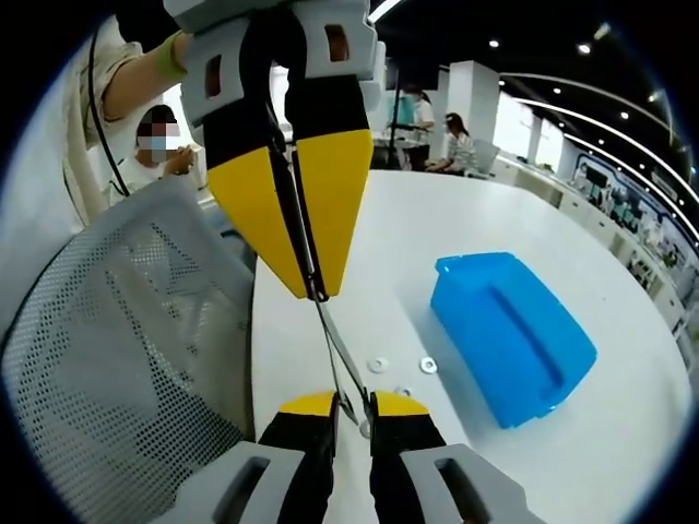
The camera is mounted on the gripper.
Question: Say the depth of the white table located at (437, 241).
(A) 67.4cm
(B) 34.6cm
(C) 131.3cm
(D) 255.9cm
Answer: (B) 34.6cm

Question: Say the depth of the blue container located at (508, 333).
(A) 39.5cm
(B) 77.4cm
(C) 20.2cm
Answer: (C) 20.2cm

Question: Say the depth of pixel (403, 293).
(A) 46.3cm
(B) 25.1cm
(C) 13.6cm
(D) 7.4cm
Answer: (B) 25.1cm

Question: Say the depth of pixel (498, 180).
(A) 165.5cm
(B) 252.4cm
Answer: (B) 252.4cm

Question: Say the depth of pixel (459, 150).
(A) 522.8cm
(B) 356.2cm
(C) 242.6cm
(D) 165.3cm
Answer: (D) 165.3cm

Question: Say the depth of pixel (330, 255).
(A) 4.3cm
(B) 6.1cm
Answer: (B) 6.1cm

